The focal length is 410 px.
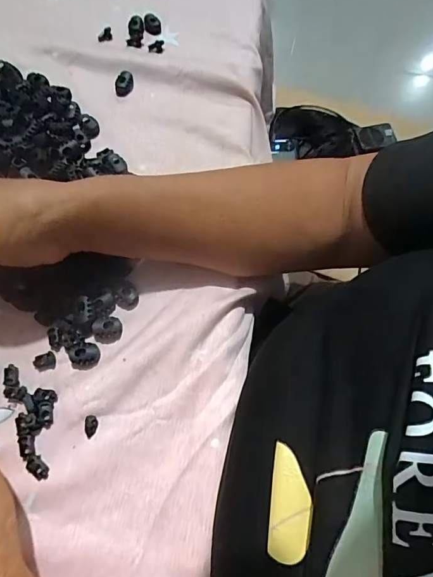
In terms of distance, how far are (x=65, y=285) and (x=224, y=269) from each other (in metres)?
0.13

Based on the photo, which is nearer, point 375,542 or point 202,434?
point 375,542

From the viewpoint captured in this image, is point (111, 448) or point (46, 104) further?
point (46, 104)

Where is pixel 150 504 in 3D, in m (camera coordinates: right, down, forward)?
(-0.044, 0.145, 0.280)

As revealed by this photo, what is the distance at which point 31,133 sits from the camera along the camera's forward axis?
359 millimetres

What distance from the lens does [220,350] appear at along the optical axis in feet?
1.05

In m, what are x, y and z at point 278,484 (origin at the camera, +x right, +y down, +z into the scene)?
(0.033, 0.106, 0.228)

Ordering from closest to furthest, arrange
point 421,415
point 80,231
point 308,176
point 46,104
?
point 421,415
point 80,231
point 308,176
point 46,104

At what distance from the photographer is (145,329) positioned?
0.32 m

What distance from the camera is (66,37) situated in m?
0.44

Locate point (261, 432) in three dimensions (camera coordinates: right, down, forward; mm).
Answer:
(34, 109, 317)

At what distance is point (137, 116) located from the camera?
0.40 m

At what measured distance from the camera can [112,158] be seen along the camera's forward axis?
37.6 cm

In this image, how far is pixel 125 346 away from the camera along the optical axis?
1.041ft

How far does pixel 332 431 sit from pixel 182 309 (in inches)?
5.66

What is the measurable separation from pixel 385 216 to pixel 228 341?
5.81 inches

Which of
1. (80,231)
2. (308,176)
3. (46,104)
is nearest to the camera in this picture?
(80,231)

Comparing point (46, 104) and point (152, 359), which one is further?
point (46, 104)

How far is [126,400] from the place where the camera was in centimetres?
30.2

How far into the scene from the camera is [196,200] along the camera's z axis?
291 mm

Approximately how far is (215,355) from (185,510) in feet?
0.35

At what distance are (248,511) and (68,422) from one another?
14.4 cm

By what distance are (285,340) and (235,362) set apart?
0.04 m
